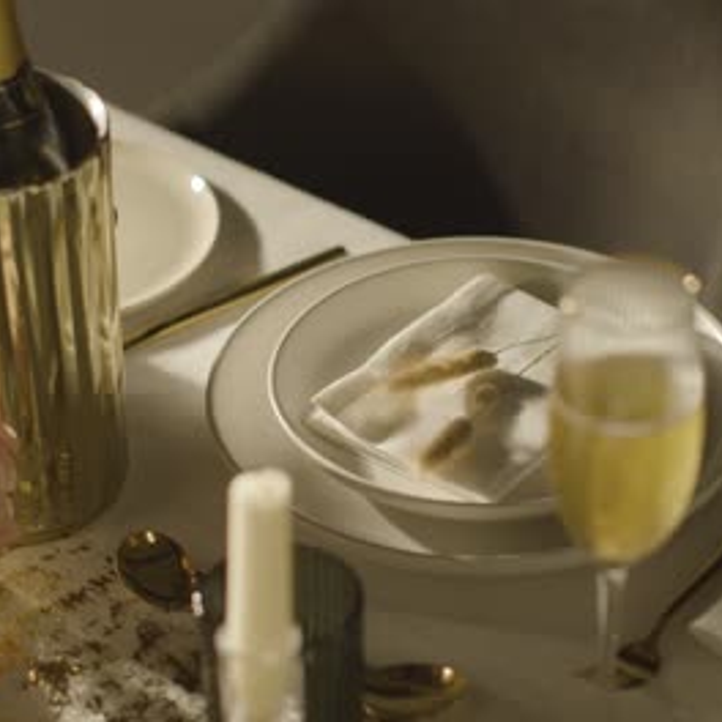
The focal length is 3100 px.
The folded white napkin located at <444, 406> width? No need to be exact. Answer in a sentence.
To grasp the folded white napkin located at <444, 406>, the gripper must open about 0.1m.
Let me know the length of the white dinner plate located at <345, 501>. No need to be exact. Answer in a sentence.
The real-world length of the white dinner plate located at <345, 501> comes to approximately 0.3m.
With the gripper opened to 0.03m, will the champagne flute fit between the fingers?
no
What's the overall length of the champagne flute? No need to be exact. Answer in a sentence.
In the real world, the longest dimension of the champagne flute is about 0.2m.
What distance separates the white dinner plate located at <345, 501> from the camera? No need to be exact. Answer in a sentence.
The distance from the camera to the white dinner plate located at <345, 501> comes out to 1.6m.
